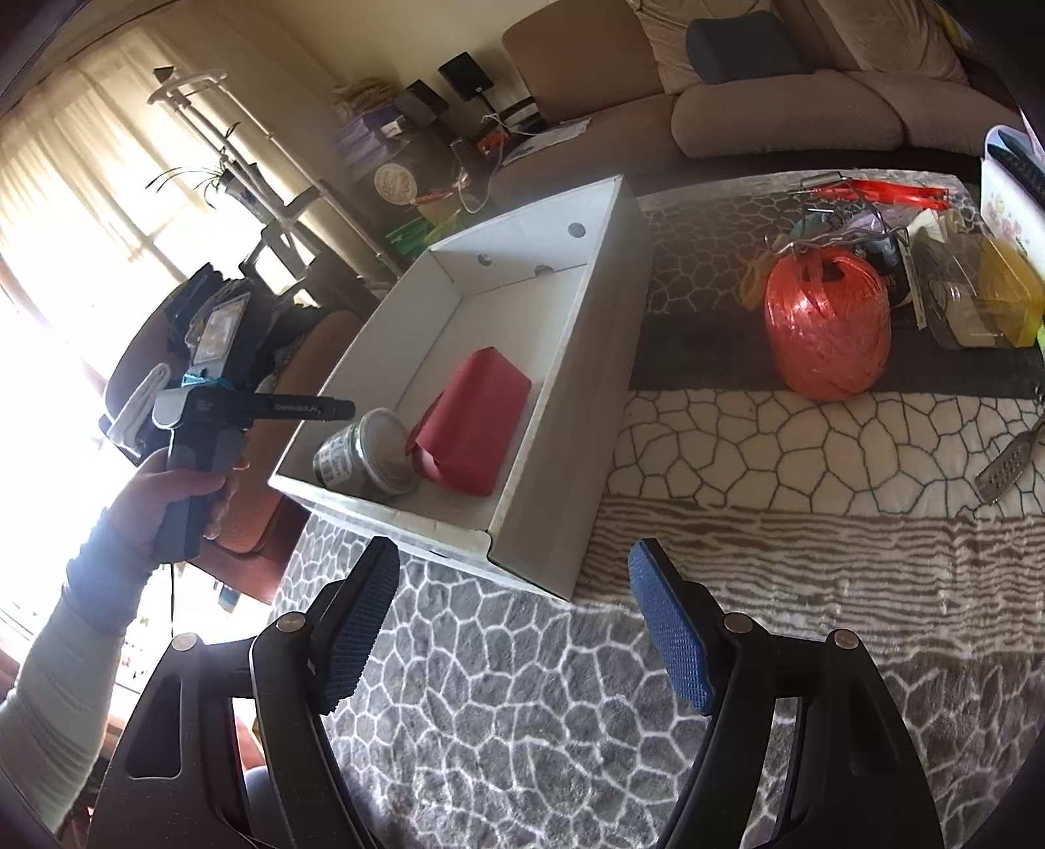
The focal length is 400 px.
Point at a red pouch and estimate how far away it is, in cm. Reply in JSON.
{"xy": [458, 443], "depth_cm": 31.2}
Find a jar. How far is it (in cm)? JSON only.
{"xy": [364, 461], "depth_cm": 34.6}
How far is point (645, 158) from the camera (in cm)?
81.5
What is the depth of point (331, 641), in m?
0.075
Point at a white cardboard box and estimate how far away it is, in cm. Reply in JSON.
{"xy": [531, 284], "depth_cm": 51.4}
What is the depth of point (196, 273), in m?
0.893
